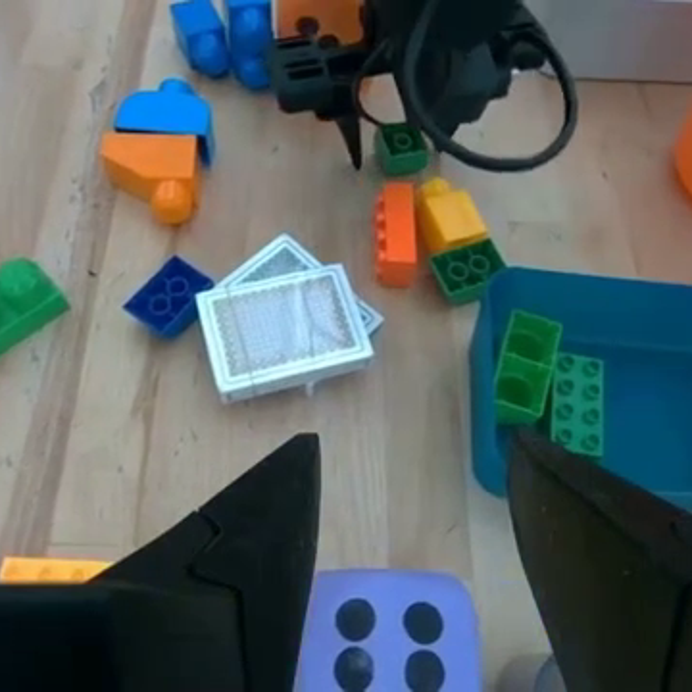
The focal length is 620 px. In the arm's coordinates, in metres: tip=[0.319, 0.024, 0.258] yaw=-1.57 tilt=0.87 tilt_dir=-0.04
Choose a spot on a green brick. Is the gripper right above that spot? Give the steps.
Green brick: pixel (402, 143)
Going straight down, the gripper lands at: (352, 598)
Error right in the image ≈ 0.038 m
Error up in the image ≈ 0.319 m
Image right, in the arm's axes = (cos(yaw), sin(yaw)) = (cos(-1.57), sin(-1.57)) = (0.001, -1.000)
Image up, in the arm's axes = (-sin(yaw), cos(yaw)) = (1.000, 0.001)
Move = error right × image right + error up × image up = 0.038 × (0.001, -1.000) + 0.319 × (1.000, 0.001) = (0.319, -0.038) m
Target = tip + move = (0.319, 0.024) + (0.319, -0.038) = (0.638, -0.014) m
Length of the move = √(0.319² + (-0.038)²) = 0.321 m
Lined up (within 0.02 m)? 0.321 ≥ 0.02, so no
